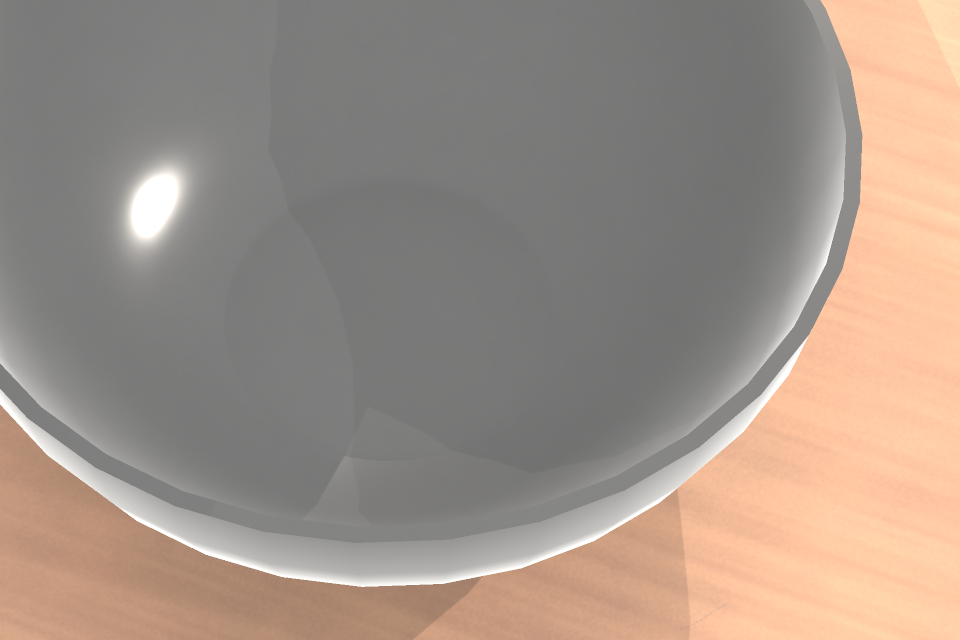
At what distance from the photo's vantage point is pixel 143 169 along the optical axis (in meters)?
0.46

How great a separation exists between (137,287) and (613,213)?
0.10 m

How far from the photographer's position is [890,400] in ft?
1.49

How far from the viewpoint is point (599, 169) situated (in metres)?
0.47

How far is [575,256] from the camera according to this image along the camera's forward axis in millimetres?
466

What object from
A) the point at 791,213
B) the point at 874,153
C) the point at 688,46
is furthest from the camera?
the point at 874,153

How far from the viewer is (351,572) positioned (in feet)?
1.20

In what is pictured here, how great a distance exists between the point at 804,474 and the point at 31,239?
0.16 metres

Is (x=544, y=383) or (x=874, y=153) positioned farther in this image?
(x=874, y=153)

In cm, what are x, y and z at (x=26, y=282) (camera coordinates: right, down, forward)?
(-8.9, -0.7, 42.8)

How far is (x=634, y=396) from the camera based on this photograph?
43.9 centimetres

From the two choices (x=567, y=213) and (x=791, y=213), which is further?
(x=567, y=213)

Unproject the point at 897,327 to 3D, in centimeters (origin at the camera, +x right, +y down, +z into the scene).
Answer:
(8.9, 0.2, 46.5)

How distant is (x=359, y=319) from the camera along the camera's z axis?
45.8 centimetres

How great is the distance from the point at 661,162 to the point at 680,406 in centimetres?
6.2

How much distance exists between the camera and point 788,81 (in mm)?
430

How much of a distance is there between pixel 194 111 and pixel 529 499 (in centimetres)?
11.6
